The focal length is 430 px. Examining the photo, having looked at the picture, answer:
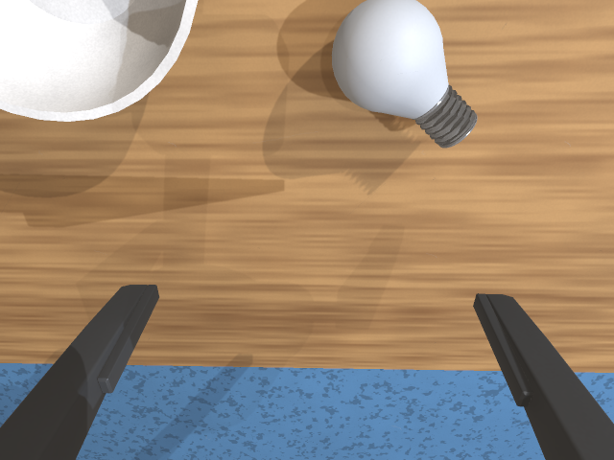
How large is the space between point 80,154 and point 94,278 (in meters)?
0.071

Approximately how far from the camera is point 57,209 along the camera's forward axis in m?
0.200

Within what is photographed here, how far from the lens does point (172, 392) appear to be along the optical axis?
27.5 cm

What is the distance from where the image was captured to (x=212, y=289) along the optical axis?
8.86 inches

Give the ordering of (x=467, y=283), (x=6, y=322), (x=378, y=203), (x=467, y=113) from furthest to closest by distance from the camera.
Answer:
(x=6, y=322) > (x=467, y=283) > (x=378, y=203) > (x=467, y=113)

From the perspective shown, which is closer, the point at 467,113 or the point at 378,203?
the point at 467,113

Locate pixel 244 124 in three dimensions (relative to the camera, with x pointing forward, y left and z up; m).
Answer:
(0.175, 0.026, 0.043)

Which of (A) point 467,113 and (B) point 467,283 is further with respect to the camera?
(B) point 467,283

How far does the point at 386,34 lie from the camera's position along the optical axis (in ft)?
0.407

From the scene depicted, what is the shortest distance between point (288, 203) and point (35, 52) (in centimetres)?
10.9

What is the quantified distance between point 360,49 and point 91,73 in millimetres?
93

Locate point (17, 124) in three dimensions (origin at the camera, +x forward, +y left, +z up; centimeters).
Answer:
(17.8, 12.0, 4.4)

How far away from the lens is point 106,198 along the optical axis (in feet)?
0.644

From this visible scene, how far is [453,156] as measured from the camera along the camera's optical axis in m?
0.180

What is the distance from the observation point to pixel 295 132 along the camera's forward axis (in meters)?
0.176

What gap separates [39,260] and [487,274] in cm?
22.7

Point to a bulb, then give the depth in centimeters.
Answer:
(400, 68), 12.7 centimeters

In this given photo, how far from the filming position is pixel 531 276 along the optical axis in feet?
0.701
